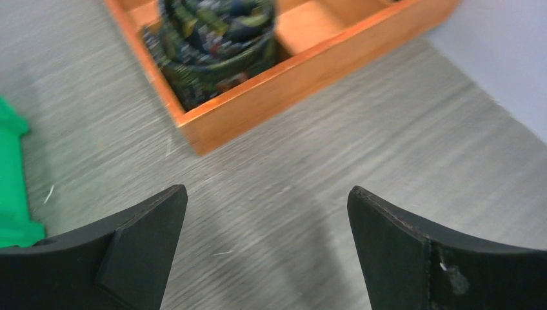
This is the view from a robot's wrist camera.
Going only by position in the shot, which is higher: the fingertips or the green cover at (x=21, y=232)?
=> The fingertips are higher in the shot.
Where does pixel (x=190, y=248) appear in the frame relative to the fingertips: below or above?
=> Pixel (x=190, y=248) appears below the fingertips in the frame.
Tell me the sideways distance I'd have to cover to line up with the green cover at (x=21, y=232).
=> I'd say 147mm left.
